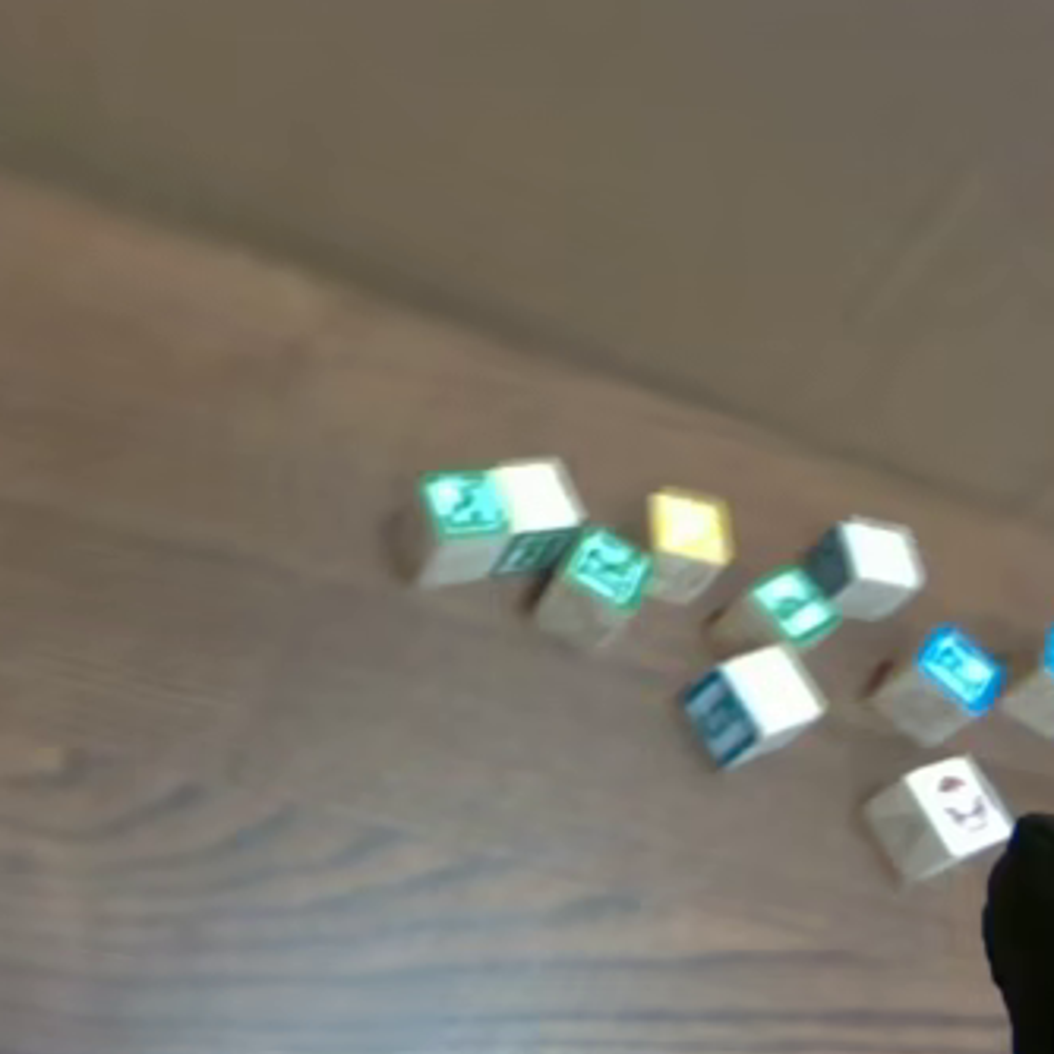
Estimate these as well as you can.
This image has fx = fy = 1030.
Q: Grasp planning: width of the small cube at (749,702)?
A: 1.8 in wide.
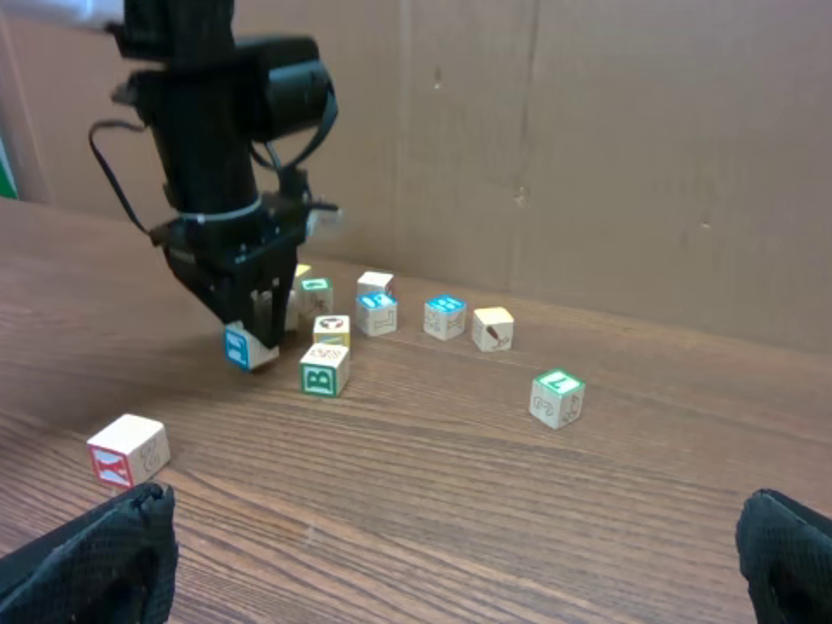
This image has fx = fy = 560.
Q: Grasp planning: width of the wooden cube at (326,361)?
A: 1.5 in wide.
